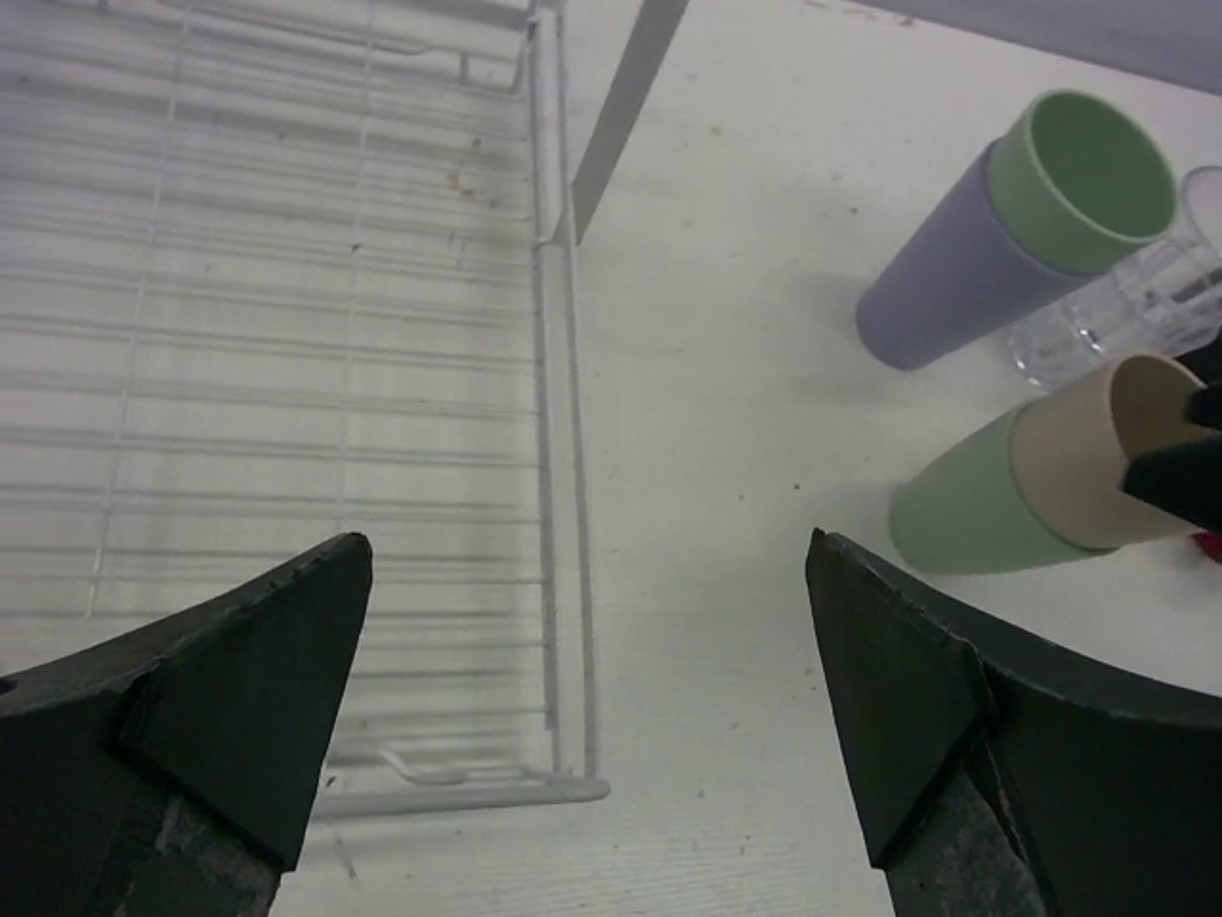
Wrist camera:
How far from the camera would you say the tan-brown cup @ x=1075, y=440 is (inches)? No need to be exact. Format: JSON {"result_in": 12}
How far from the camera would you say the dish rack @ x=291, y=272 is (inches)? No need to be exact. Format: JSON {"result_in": 15}
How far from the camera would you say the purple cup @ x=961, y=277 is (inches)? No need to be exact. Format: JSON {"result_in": 15}
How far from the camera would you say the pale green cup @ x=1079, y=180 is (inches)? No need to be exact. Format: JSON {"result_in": 15}
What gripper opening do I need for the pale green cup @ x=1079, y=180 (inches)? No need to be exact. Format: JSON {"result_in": 3}
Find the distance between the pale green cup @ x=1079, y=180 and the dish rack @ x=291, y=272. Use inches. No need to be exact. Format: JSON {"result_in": 16}
